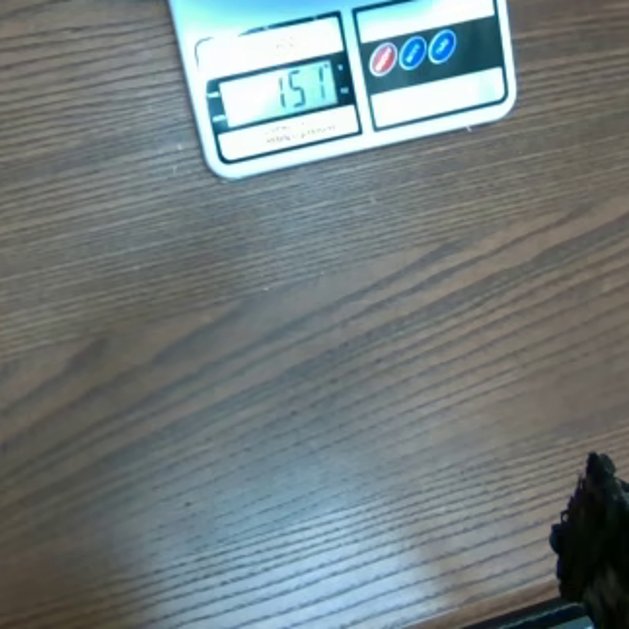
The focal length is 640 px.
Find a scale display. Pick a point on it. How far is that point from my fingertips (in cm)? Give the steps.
Where the fingertips would meet: at (271, 503), depth ≈ 9.5 cm
Scale display: at (296, 90), depth ≈ 29.2 cm
Ahead = object depth - fingertip depth = 29.2 - 9.5 = 19.7 cm
Right of the fingertips ≈ 1.0 cm
Down from the fingertips ≈ -12.1 cm
Straight-line distance = sqrt(ahead^2 + right^2 + down^2) = sqrt(19.7^2 + 1.0^2 + (-12.1)^2) = 23.1 cm
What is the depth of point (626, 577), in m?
0.084
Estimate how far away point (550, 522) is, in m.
0.342
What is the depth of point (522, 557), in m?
0.342
